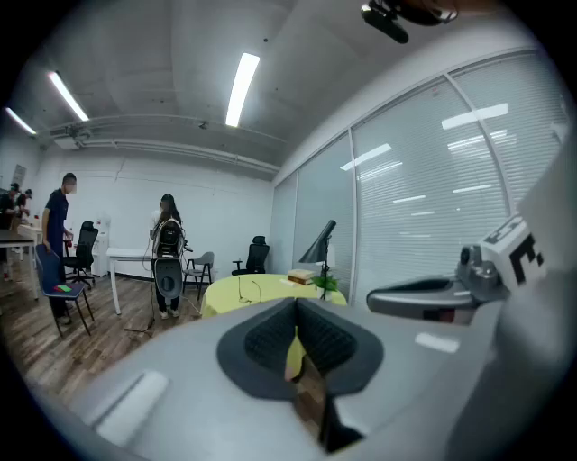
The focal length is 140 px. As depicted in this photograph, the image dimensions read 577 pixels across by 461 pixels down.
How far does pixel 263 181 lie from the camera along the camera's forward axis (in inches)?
130.84

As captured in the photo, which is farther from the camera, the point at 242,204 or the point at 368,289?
the point at 242,204

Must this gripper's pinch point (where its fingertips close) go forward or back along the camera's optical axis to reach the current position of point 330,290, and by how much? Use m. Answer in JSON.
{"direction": "forward", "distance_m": 0.675}

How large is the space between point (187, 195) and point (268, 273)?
97.69 inches

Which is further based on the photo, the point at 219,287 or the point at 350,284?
the point at 350,284

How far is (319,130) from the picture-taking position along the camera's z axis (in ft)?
5.685

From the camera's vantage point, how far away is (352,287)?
105.7 cm

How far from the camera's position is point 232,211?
293.7 cm

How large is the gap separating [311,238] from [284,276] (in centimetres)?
58.9

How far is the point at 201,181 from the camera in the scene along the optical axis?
2657mm

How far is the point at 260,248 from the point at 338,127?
2.530 m

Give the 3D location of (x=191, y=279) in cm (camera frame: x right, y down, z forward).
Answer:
(-212.6, 108.4, 243.4)

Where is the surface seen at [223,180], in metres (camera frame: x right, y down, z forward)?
(-1.581, -1.133, 2.878)

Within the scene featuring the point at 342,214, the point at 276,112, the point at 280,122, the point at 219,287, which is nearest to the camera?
the point at 219,287

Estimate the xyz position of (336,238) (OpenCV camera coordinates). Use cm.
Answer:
(45.6, 9.2, 132.0)

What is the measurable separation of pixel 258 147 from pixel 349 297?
344.1 cm

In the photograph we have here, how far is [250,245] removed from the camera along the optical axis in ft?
9.745

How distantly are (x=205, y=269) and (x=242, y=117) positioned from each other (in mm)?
3133

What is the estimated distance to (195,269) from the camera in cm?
218.0

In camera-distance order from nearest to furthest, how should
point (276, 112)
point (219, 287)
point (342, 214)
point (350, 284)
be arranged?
point (219, 287)
point (350, 284)
point (342, 214)
point (276, 112)

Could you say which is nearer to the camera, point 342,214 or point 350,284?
point 350,284

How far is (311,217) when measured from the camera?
1.747m

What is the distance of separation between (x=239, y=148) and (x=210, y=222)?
6.154 ft

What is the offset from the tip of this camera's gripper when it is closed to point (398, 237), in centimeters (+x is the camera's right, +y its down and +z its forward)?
(73.2, 0.3, 68.3)

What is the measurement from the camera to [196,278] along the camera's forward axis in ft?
7.773

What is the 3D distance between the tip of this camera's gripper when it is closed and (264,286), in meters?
1.040

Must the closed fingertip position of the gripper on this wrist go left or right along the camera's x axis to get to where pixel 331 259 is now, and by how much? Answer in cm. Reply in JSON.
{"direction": "right", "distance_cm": 30.6}
